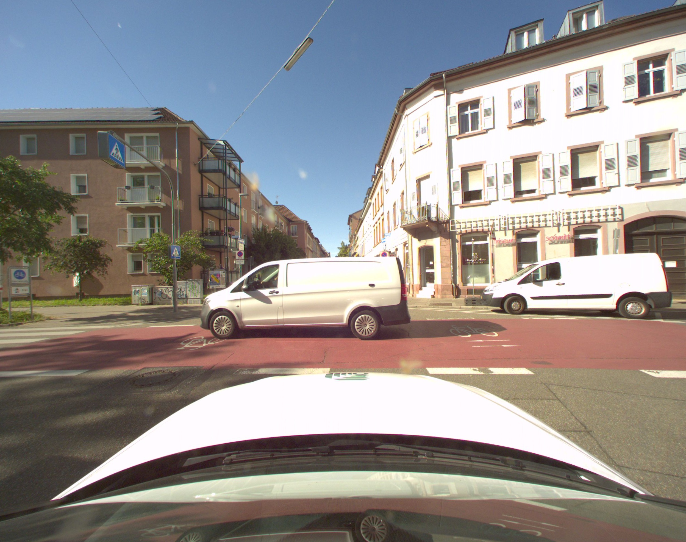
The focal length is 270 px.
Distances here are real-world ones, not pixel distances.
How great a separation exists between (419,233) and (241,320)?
1248cm

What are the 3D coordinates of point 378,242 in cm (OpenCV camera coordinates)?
(407, -319, 3076)

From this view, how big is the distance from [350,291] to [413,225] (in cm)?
1049

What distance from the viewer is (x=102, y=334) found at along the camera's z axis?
7441mm

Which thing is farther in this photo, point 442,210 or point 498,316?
point 442,210

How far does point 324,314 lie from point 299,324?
670 mm

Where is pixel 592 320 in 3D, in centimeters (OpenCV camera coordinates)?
(709, 139, 756)

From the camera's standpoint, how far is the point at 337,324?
242 inches

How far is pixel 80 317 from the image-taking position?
36.6 feet

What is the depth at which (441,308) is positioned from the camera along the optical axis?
11.8 metres

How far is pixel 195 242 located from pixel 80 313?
5.95 m

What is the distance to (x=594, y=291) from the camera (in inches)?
324

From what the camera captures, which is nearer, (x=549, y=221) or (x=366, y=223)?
(x=549, y=221)

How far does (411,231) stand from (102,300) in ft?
65.2

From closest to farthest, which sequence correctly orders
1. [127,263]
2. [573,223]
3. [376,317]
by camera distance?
[376,317] < [573,223] < [127,263]

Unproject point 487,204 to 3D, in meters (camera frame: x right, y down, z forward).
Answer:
(7.63, -3.46, 14.01)

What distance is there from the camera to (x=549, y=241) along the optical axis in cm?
1303

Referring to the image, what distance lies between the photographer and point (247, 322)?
6442mm

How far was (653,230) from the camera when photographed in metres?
11.7

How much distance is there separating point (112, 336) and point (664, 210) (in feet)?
69.0

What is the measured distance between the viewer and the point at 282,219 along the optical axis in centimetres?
4997

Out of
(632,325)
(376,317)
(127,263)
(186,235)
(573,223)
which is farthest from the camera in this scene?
(127,263)

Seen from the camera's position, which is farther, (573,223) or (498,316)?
(573,223)
